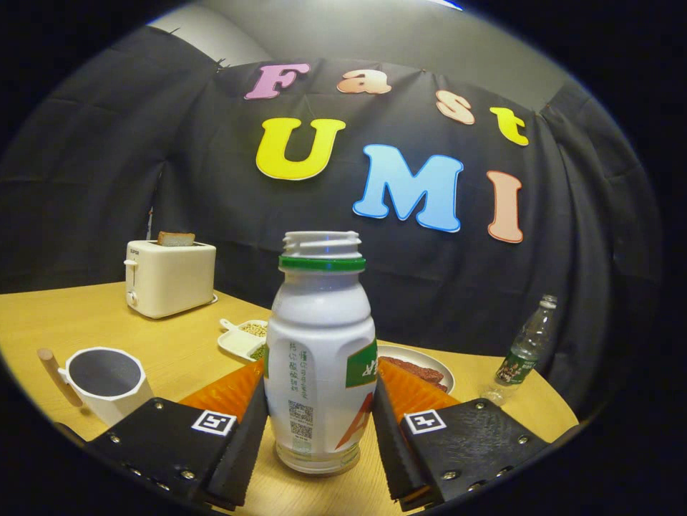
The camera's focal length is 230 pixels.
What's the range from the camera to the spot at pixel (452, 201) (centimeters)? Roughly is fine.
I'd say 60 cm.
Kindly provide the distance between the white toaster seen at (169, 276) and the spot at pixel (363, 168). (Unit: centimeters) Roughly is fine.
Around 59 cm.
From where the camera is, is the spot at pixel (470, 296) the more distant one compared to the white juice bottle?
Yep.
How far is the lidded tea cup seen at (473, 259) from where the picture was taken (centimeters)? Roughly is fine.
There isn't a lidded tea cup in this view.
distance from camera to the wooden table seen at (181, 344) (centimeters)? Roughly is fine.
Approximately 30 cm.
